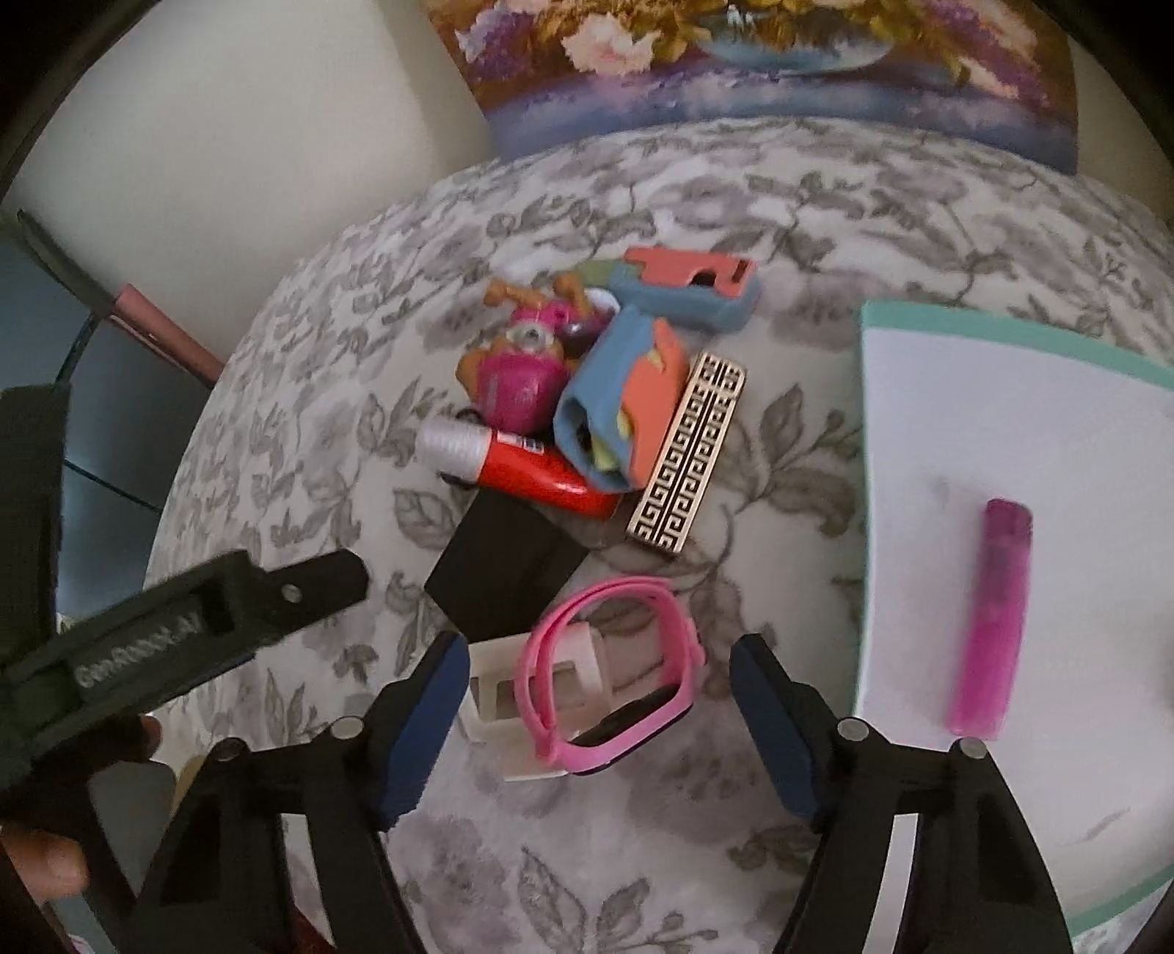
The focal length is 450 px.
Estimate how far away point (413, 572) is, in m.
0.203
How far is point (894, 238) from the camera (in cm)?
16.8
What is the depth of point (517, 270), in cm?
25.3
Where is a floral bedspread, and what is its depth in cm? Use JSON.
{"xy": [674, 849], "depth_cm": 12.1}
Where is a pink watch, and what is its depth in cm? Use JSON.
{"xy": [633, 723], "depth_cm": 11.8}
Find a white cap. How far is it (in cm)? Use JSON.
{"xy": [454, 448], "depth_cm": 14.4}
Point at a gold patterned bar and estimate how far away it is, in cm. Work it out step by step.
Position in the image: (687, 461)
Edge pixels: (664, 442), (715, 463)
Span in the image = √((715 - 664)² + (463 - 442)²) = 55 px
True span ≈ 1.9 cm
Depth = focal length × true span / span in the image = 450 × 1.9 / 55 = 15.5 cm
